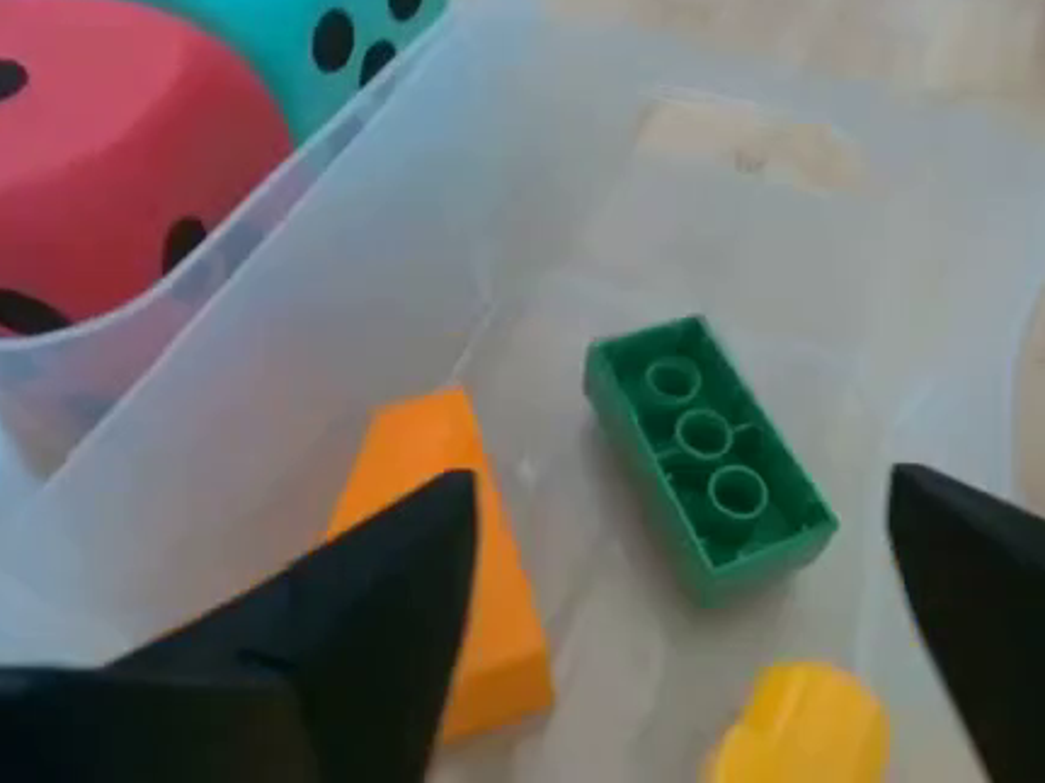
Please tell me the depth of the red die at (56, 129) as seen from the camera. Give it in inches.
5.8

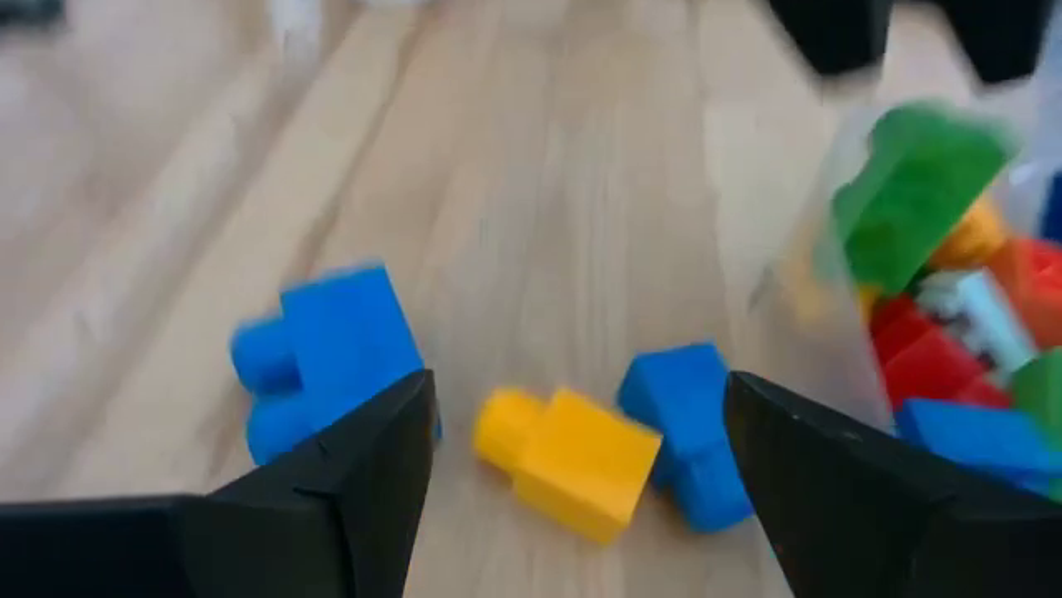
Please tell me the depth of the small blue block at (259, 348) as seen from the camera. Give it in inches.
6.8

